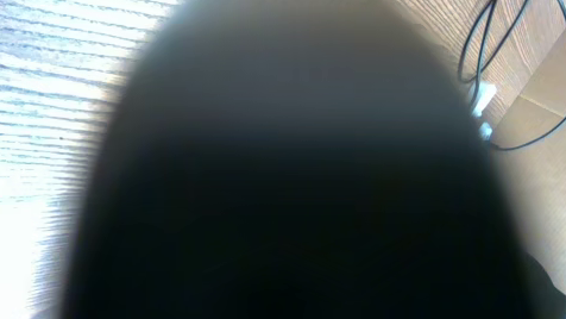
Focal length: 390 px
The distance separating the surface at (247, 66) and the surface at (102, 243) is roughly 0.14 metres.
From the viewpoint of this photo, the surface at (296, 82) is 0.27 metres away.
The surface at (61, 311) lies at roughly 0.26 metres from the camera.
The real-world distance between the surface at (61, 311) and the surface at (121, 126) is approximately 0.15 metres.
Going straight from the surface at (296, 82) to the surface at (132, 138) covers 0.12 metres.
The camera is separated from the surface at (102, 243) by 0.24 metres.
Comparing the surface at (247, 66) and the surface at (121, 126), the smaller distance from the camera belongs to the surface at (121, 126).
